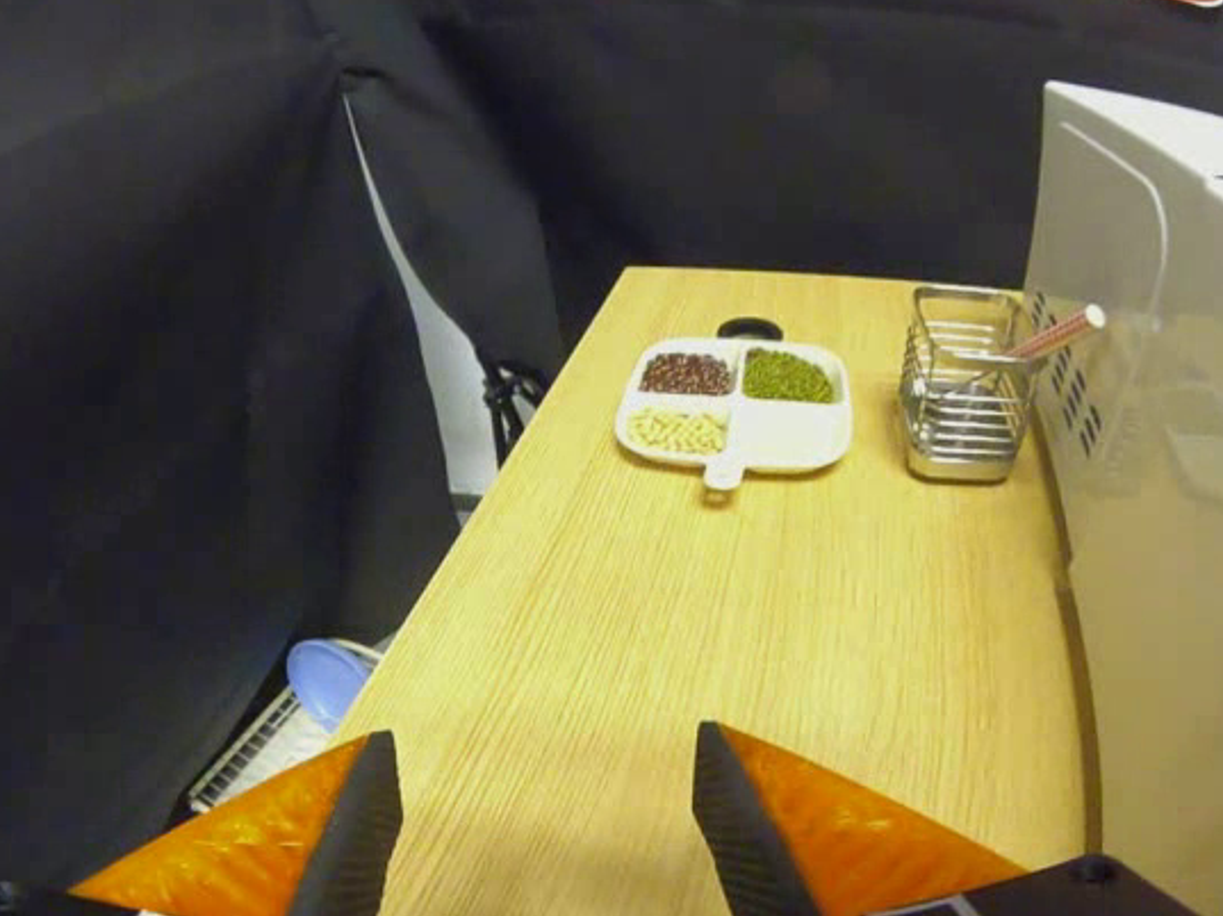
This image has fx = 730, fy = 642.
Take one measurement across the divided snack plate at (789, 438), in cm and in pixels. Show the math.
Actual span ≈ 15.9 cm
Opposite edges: (621, 401), (851, 409)
Apparent span = √((851 − 621)² + (409 − 401)²) = 230 px
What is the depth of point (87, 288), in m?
0.503
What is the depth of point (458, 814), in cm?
26.9
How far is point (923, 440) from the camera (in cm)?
40.3
